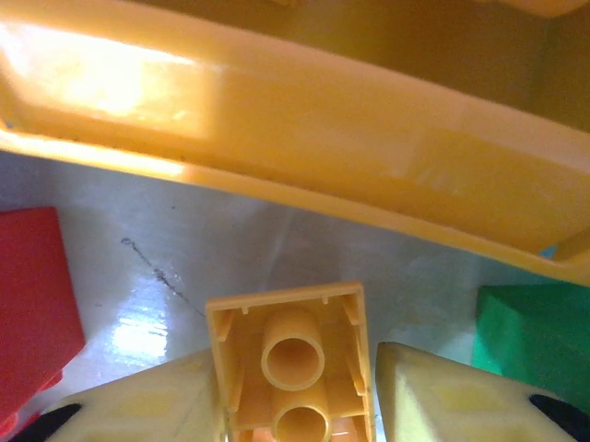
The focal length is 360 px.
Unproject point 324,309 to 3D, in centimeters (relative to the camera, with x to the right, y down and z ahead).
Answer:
(0.6, 2.0, 8.1)

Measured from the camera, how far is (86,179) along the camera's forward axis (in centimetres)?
8.8

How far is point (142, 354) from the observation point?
97mm

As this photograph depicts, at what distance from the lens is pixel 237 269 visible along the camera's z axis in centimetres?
9.3

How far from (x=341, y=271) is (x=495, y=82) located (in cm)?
5.9

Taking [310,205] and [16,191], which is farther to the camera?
[16,191]

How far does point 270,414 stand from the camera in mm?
78

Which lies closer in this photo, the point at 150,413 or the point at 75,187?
the point at 150,413

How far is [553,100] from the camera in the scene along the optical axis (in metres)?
0.077

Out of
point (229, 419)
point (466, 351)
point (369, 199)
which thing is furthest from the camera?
point (466, 351)

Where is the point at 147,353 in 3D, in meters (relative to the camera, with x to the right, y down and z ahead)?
(-0.041, 0.036, 0.097)

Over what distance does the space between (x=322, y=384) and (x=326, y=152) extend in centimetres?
5.5

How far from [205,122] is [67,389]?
92 millimetres

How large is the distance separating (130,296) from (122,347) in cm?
1.5

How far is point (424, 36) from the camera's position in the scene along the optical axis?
8.3 cm

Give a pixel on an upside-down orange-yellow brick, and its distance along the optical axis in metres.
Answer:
(290, 359), 0.077 metres

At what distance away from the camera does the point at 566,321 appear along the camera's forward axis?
0.076m

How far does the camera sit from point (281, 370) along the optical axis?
7.5 centimetres
